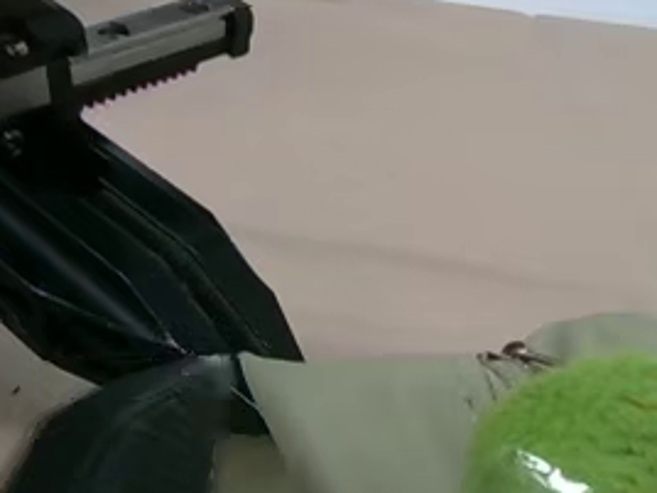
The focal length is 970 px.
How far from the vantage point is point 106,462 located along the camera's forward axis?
0.248 feet

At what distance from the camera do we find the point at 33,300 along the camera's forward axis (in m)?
0.16

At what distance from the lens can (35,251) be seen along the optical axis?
0.515 feet

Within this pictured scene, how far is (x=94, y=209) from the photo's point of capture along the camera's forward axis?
16.3 cm

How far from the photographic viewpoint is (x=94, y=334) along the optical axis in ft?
0.50

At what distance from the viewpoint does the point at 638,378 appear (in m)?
0.11

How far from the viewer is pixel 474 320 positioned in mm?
395

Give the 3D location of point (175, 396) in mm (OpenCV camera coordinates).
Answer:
(-14, 14, 90)

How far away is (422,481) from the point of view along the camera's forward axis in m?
0.12

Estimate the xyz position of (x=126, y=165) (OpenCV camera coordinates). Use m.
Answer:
(-0.035, -0.014, 0.174)

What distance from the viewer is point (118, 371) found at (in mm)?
152
